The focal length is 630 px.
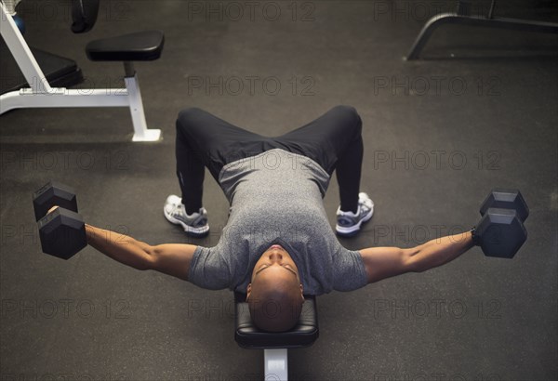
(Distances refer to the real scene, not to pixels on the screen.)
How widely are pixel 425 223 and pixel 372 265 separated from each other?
85cm

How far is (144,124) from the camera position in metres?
2.98

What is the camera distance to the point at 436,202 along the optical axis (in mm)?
2631

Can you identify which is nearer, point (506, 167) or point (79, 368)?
point (79, 368)

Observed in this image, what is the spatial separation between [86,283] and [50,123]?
1188 millimetres

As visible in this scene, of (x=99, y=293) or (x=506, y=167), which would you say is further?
(x=506, y=167)

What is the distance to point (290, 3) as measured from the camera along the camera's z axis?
4312 mm

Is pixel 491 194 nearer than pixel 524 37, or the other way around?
pixel 491 194

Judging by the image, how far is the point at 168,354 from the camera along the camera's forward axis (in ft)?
6.66

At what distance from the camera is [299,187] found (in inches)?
69.9

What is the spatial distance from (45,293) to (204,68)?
1774mm

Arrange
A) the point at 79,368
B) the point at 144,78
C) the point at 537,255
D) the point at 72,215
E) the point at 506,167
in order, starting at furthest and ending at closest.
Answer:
1. the point at 144,78
2. the point at 506,167
3. the point at 537,255
4. the point at 79,368
5. the point at 72,215

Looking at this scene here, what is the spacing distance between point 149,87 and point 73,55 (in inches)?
24.1

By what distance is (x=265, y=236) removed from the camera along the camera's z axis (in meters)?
1.64

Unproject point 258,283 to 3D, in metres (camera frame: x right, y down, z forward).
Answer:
(-0.05, 0.22, 1.50)

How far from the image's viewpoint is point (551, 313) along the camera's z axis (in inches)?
84.2

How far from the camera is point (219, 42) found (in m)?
3.84

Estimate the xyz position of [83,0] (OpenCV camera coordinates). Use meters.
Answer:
(-0.75, -0.73, 2.40)

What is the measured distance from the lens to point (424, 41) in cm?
359

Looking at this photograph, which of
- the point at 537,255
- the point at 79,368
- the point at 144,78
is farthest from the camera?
the point at 144,78

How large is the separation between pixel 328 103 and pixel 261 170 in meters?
1.52

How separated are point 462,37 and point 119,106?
2.13m

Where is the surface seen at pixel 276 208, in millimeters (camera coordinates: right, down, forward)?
(-6, 49, 1682)
